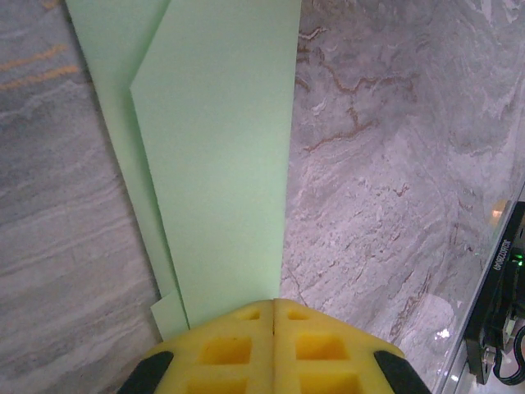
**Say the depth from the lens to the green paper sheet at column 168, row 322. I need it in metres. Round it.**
0.07 m

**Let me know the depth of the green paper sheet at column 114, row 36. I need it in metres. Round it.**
0.06 m

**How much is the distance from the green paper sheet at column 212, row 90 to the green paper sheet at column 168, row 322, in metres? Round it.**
0.06 m

